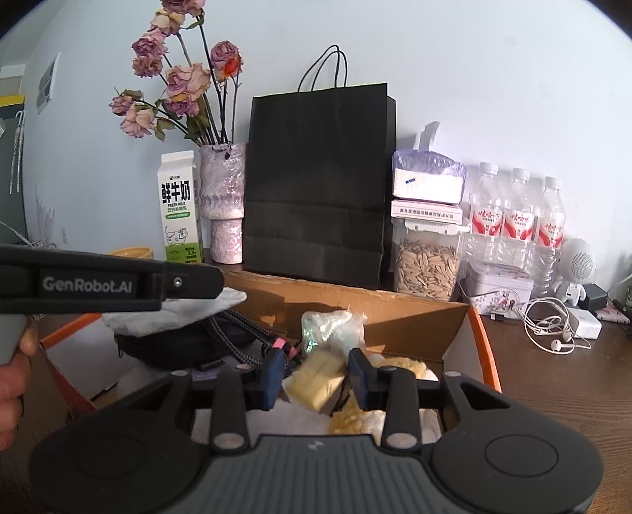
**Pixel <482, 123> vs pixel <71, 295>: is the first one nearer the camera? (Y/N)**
N

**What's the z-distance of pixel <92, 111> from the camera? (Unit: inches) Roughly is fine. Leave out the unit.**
31

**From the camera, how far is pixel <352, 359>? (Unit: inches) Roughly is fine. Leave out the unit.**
5

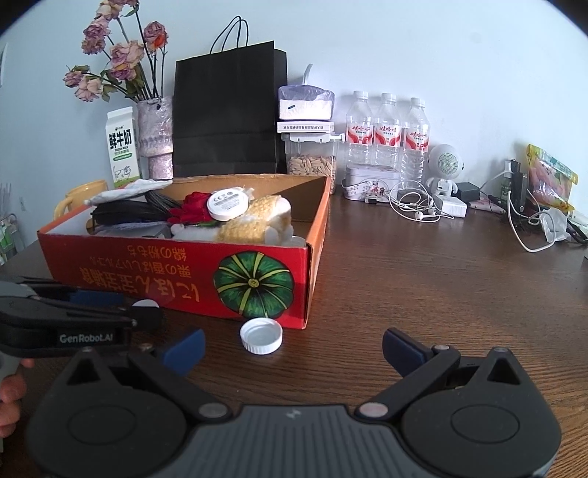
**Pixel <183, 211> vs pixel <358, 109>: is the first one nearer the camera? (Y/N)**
Y

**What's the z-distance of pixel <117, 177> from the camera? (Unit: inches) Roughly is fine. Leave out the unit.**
22

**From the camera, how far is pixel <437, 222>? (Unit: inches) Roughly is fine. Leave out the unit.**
17

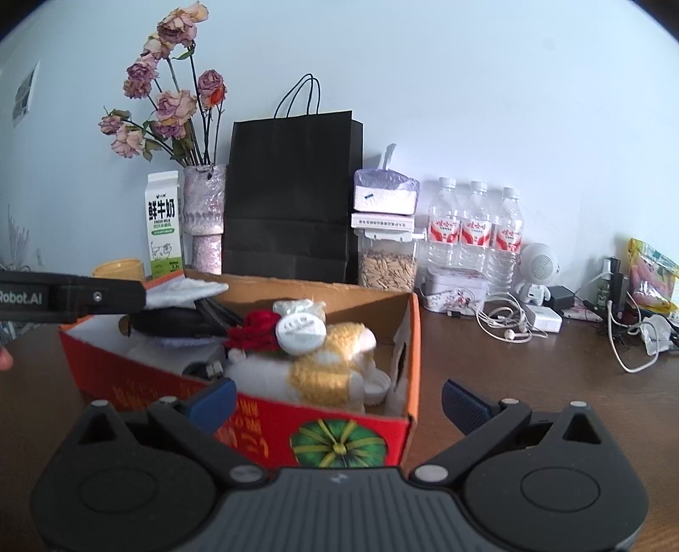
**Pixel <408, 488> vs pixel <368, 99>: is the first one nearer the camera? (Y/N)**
Y

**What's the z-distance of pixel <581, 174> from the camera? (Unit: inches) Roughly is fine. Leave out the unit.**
18

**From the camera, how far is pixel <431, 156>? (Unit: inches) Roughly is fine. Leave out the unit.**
22

